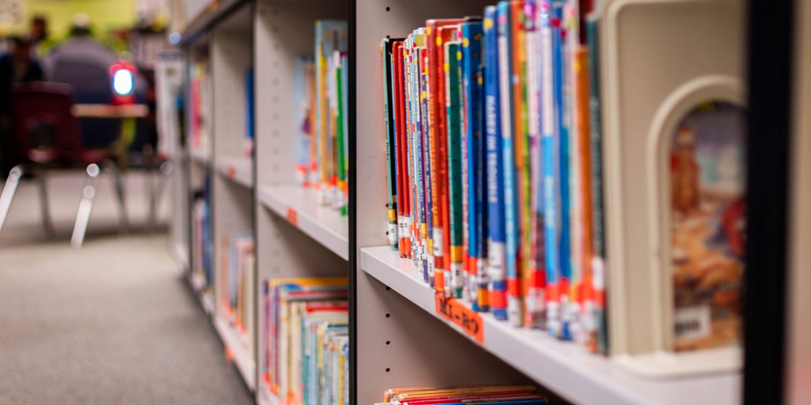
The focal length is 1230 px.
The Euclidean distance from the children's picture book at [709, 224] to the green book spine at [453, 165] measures 31.5 centimeters.
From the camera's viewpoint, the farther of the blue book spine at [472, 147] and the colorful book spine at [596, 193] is the blue book spine.
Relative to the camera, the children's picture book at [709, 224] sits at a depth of 92.7 centimeters.
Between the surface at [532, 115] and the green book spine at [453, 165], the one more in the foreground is the surface at [532, 115].
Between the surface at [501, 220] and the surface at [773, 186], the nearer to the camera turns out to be the surface at [773, 186].
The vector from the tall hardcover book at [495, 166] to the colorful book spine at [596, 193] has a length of 15.2 centimeters.
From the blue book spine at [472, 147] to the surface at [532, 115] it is 12.6 centimeters.
